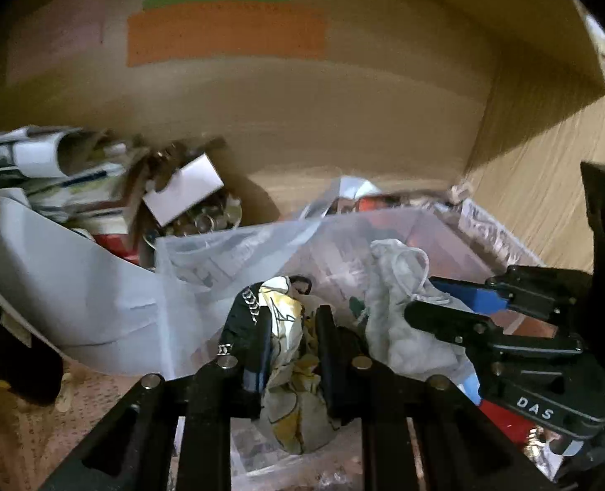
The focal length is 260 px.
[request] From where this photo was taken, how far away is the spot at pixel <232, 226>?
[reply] 24.5 cm.
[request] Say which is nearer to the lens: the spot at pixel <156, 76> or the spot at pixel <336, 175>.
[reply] The spot at pixel <156, 76>.
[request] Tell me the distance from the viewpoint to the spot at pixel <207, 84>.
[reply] 20.7 cm.
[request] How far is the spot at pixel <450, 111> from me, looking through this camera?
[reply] 30.8 cm.
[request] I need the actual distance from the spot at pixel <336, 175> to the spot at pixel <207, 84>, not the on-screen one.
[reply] 20.2 cm.
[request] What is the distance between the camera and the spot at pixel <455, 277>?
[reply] 22.1 cm.
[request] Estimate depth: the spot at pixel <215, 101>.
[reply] 22.4 cm.
